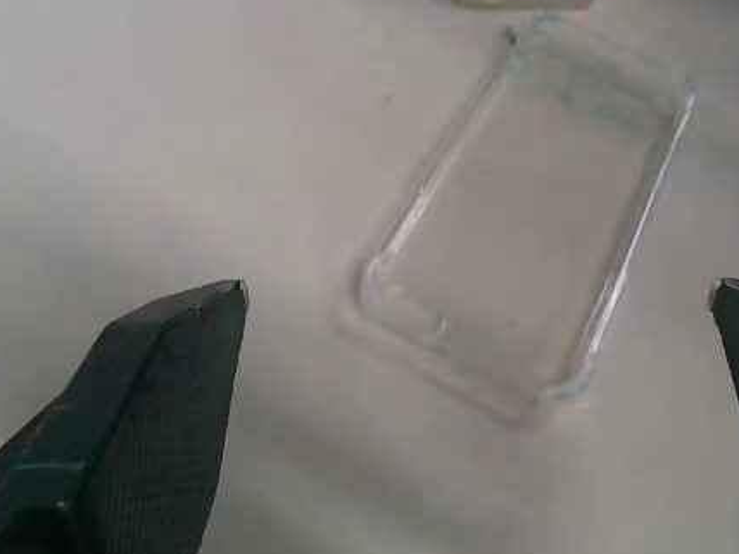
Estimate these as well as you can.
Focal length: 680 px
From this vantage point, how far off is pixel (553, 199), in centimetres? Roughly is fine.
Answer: 19 cm
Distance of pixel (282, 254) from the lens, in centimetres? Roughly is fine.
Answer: 17 cm
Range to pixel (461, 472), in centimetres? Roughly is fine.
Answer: 14 cm
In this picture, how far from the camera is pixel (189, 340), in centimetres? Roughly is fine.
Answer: 8 cm
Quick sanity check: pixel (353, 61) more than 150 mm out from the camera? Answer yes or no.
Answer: yes
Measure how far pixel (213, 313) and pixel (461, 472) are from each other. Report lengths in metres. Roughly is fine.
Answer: 0.08 m
